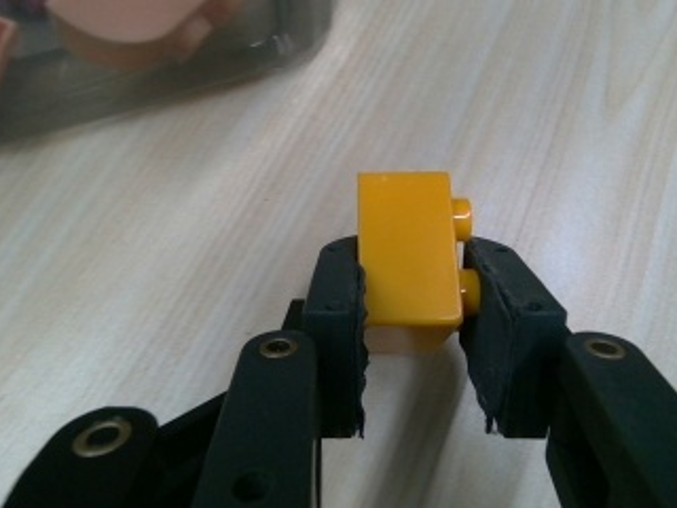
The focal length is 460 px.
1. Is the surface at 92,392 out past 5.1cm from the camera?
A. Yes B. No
A
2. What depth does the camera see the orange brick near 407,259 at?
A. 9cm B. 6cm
A
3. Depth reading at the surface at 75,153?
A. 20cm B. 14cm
B
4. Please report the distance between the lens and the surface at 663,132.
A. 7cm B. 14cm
B
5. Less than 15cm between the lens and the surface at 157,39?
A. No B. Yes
B
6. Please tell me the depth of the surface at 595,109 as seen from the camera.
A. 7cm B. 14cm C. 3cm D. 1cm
B
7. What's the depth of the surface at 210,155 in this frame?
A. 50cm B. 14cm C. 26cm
B
